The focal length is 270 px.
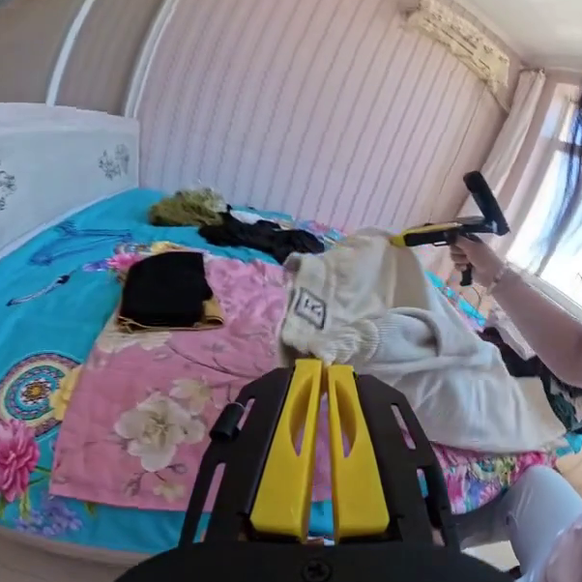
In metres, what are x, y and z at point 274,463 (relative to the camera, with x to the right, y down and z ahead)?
(-0.006, 0.048, 0.066)

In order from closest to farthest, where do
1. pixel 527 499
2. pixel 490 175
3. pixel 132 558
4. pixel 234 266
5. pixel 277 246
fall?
1. pixel 132 558
2. pixel 527 499
3. pixel 234 266
4. pixel 277 246
5. pixel 490 175

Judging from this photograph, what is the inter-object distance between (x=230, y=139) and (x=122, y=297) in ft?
4.751

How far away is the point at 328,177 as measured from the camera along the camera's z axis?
70.84 inches

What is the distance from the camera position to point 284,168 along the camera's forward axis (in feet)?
5.697

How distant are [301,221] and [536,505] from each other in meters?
1.763

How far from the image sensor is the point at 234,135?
1590 millimetres

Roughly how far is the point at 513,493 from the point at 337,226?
187.3 centimetres

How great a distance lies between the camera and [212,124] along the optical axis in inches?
60.29

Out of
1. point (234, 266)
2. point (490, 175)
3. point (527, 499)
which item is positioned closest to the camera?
point (527, 499)

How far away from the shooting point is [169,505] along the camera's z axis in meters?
0.225

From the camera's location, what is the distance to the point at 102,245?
76.8 cm

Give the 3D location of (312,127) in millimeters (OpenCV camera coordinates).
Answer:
(106, -1057, 1623)

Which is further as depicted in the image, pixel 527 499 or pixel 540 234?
pixel 540 234

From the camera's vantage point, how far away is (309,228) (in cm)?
166.7

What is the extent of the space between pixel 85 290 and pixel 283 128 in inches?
59.95

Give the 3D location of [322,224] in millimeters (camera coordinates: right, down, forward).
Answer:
(210, -468, 1909)

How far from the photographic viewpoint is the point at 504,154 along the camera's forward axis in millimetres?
1521

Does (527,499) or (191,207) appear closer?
(527,499)

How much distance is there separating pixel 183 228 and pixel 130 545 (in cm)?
103.4

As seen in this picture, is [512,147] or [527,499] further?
[512,147]

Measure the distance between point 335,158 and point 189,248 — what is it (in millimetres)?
1297

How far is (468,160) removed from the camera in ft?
5.876
